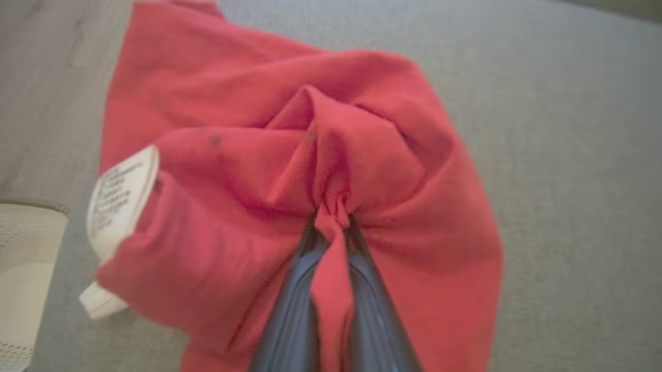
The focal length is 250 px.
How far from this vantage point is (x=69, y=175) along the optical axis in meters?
0.528

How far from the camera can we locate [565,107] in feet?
0.592

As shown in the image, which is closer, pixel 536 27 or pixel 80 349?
pixel 80 349

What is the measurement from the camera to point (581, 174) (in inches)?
6.28

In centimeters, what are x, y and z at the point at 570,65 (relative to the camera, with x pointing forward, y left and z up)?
(20.0, -19.9, 11.0)

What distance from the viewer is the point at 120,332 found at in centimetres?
12.3

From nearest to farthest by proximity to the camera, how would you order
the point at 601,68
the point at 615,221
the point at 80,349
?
the point at 80,349
the point at 615,221
the point at 601,68

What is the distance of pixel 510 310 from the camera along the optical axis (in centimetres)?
12.9

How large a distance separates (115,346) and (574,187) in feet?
0.914

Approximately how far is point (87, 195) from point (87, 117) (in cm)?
63.6

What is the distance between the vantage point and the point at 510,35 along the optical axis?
210mm

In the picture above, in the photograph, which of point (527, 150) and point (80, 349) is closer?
point (80, 349)

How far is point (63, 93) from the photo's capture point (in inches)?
23.20

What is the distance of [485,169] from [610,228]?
0.086m

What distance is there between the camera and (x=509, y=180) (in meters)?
0.154

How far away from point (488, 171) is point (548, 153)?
5.0 cm

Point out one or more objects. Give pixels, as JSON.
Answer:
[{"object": "garment", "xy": [232, 155]}]

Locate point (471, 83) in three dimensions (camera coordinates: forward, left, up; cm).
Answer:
(18.2, -10.2, 8.3)
